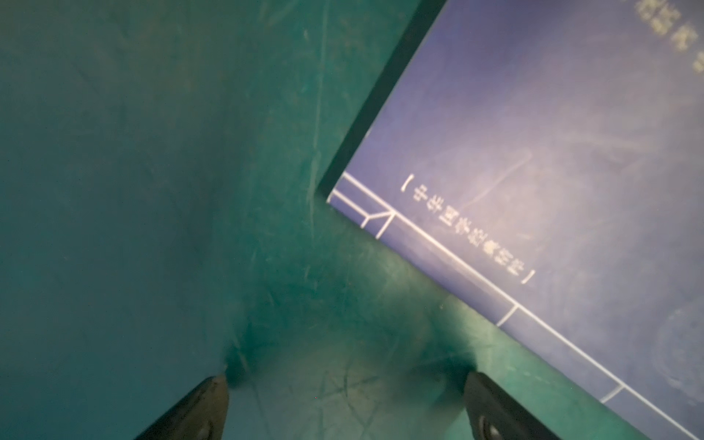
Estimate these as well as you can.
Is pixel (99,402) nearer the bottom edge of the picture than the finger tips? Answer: yes
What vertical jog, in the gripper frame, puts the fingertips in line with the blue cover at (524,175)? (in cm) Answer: up 6.8 cm
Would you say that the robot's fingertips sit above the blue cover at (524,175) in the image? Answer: no
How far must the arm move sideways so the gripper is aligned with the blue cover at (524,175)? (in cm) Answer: right 5.2 cm
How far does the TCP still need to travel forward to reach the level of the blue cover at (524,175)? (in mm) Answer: 9 mm
